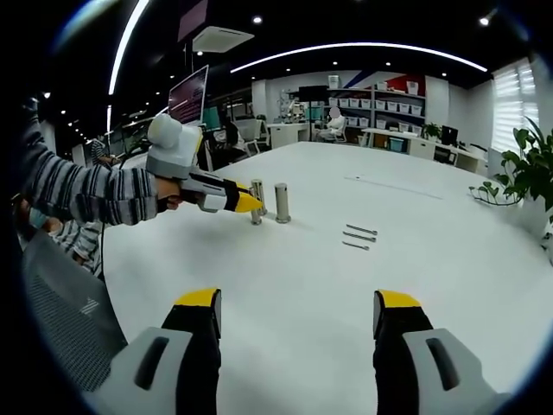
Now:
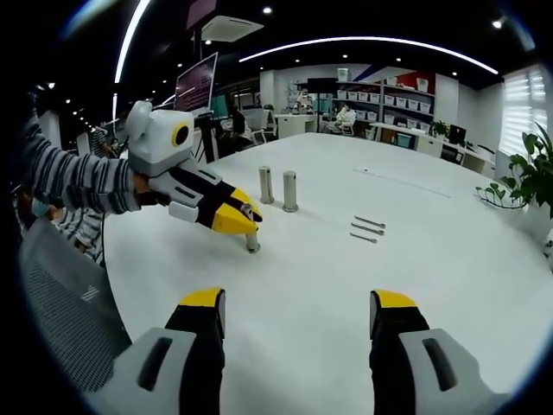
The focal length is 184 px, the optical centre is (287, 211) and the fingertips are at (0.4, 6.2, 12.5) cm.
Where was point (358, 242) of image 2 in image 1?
[350, 250]
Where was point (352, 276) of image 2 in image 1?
[345, 283]
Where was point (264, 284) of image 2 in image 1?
[260, 292]
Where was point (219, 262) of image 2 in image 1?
[215, 271]
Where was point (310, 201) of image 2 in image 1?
[302, 212]
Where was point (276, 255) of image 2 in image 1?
[271, 265]
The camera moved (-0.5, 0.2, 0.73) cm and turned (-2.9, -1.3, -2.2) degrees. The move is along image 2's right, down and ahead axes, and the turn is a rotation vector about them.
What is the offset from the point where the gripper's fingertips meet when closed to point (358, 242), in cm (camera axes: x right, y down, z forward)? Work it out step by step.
Same point in image 1: (350, 250)
Lens distortion: small
With the camera's turn undone = (350, 250) rotated by (2.9, 1.3, 2.2) degrees = (353, 243)
Parallax in x = 353 − 358 = -5 px, too small to triangulate
Estimated depth ≈ 23.0 cm
Right of the camera ≈ 9.4 cm
Down from the camera ≈ 4.2 cm
From the fingertips = (right, down, depth) − fingertips = (9.4, 4.2, 23.0) − (0.4, 6.2, 12.5) = (9.0, -2.0, 10.5) cm
Is that point where the fingertips would close? no
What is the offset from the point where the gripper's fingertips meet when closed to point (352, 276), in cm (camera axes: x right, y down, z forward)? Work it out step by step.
Same point in image 1: (345, 283)
Lens distortion: small
With the camera's turn undone = (345, 283) rotated by (2.9, 1.3, 2.2) degrees = (346, 275)
Parallax in x = 346 − 352 = -6 px, too small to triangulate
Estimated depth ≈ 18.5 cm
Right of the camera ≈ 7.1 cm
Down from the camera ≈ 7.1 cm
From the fingertips = (right, down, depth) − fingertips = (7.1, 7.1, 18.5) − (0.4, 6.2, 12.5) = (6.7, 0.9, 6.0) cm
Is that point where the fingertips would close? no
